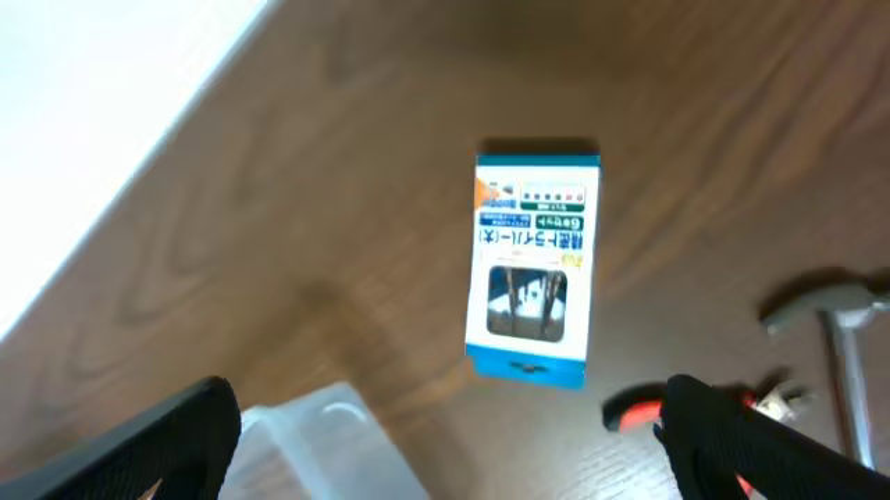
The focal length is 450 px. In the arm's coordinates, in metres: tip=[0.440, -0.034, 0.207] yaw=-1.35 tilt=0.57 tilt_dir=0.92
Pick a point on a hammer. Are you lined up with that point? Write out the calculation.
Hammer: pixel (844, 303)
Where the gripper would land: (562, 307)
Gap right in the image ≈ 0.139 m
Gap up in the image ≈ 0.009 m
Image right, in the arm's axes = (cos(yaw), sin(yaw)) = (cos(-1.35), sin(-1.35)) = (0.219, -0.976)
Image up, in the arm's axes = (-sin(yaw), cos(yaw)) = (0.976, 0.219)
Move = gap right × image right + gap up × image up = 0.139 × (0.219, -0.976) + 0.009 × (0.976, 0.219) = (0.039, -0.134) m
Goal = tip + move = (0.440, -0.034) + (0.039, -0.134) = (0.479, -0.168) m
Distance to move = √(0.039² + (-0.134)²) = 0.140 m
Lined up (within 0.02 m)? 0.140 ≥ 0.02, so no
